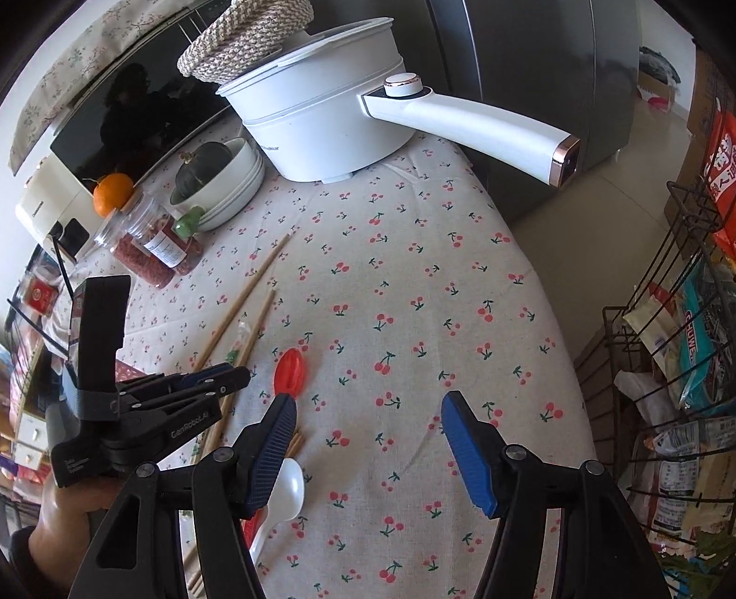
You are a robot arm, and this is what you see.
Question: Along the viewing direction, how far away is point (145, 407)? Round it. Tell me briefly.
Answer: Around 5 inches.

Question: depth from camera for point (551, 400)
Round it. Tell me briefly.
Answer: Looks like 6 inches.

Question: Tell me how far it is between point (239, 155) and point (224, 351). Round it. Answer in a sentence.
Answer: That's roughly 10 inches.

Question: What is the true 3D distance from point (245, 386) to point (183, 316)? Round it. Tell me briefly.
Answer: roughly 7 inches

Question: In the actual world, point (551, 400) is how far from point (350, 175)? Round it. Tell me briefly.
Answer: Roughly 13 inches.

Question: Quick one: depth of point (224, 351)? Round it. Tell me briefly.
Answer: About 10 inches.

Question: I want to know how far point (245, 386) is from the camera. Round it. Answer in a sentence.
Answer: Its depth is about 9 inches.

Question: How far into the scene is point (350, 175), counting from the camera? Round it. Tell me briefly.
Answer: Approximately 13 inches.

